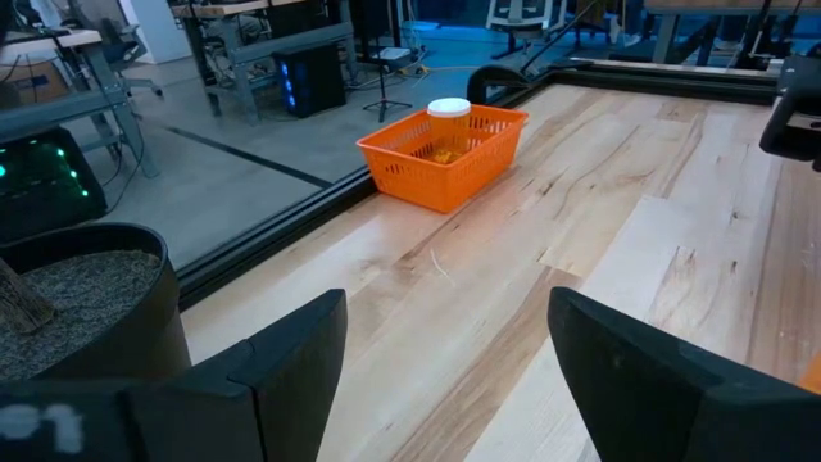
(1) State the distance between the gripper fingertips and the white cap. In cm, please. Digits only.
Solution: 35.2
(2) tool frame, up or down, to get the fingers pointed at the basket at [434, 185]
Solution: down
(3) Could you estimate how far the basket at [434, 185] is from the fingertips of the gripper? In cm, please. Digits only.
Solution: 27.1
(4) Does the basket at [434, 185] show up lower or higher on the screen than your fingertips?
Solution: higher
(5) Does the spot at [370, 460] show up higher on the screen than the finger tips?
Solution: no
